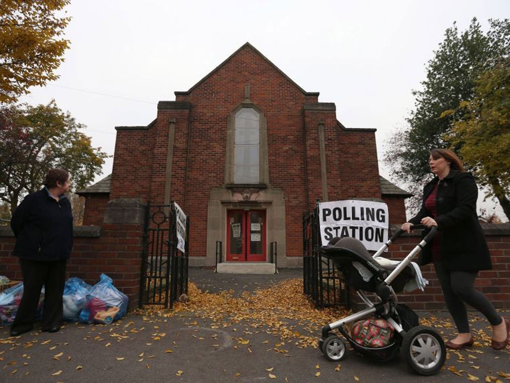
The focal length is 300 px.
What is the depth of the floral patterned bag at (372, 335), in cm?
256.2
